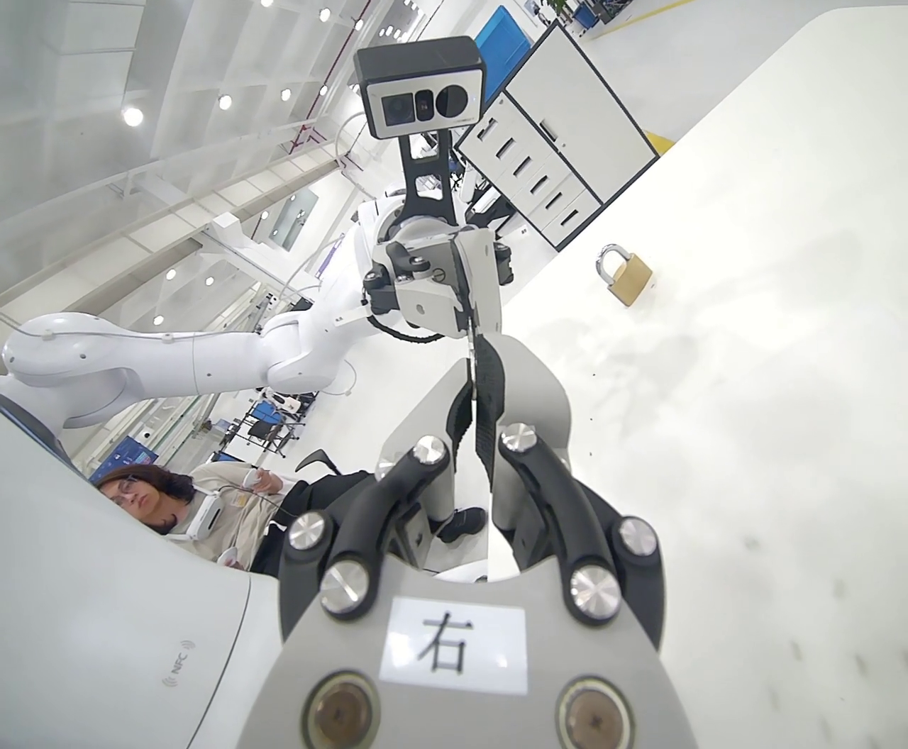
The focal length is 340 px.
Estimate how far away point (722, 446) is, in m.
0.211
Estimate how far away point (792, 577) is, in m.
0.149
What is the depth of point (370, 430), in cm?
337.3
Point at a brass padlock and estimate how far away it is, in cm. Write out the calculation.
Location: (635, 274)
Edges: (608, 285), (637, 256)
Size in the image = √((637 - 608)² + (285 - 256)²) = 41 px
Physical size ≈ 4.0 cm
Distance = focal length × physical size / size in the image = 340 × 4.0 / 41 = 33.2 cm
